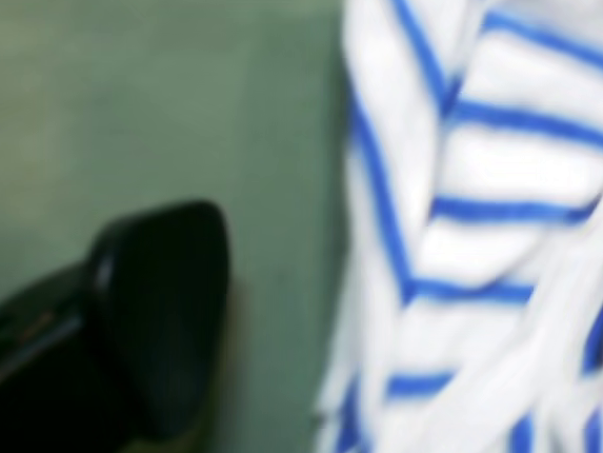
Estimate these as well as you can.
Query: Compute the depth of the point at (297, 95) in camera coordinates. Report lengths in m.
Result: About 0.151 m from the camera.
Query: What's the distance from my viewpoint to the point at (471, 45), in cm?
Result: The depth is 11.0 cm.
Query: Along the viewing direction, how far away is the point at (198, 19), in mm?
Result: It's roughly 146 mm from the lens.
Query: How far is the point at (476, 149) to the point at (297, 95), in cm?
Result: 5.7 cm
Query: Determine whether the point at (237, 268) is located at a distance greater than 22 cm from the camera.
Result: No.
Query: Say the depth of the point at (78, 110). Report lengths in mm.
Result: 139 mm.
